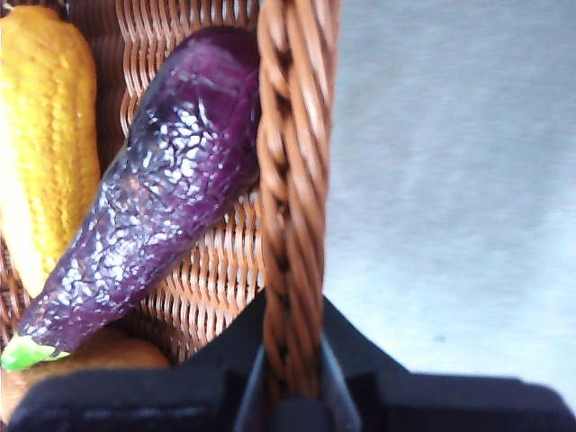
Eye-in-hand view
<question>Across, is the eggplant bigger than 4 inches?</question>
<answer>no</answer>
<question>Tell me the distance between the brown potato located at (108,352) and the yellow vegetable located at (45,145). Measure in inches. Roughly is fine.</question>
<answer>As the crow flies, the brown potato to the yellow vegetable is 4 inches.</answer>
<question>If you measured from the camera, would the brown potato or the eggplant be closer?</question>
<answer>Out of the brown potato and the eggplant, closest to the camera is the eggplant.</answer>
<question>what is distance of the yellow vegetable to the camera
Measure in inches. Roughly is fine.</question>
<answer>The range from the camera to the yellow vegetable is 7 inches.</answer>
